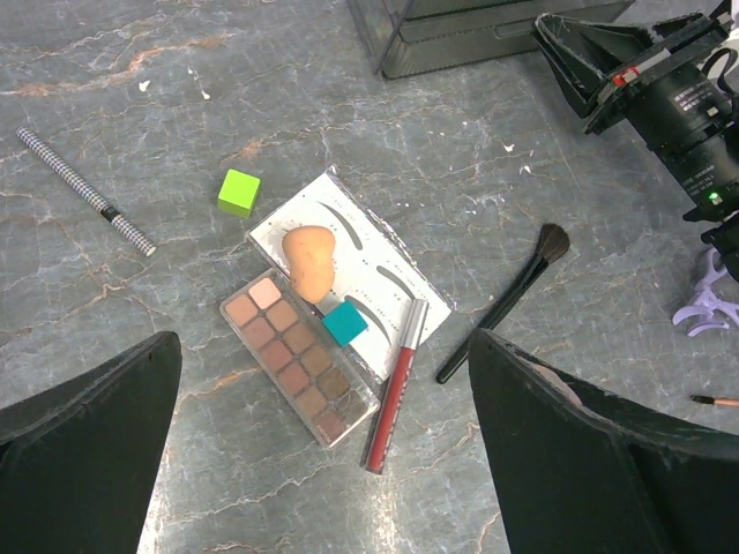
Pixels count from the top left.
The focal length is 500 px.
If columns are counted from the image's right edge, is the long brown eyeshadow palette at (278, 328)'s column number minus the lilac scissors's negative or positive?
positive
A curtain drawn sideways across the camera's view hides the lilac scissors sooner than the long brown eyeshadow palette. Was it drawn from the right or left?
right
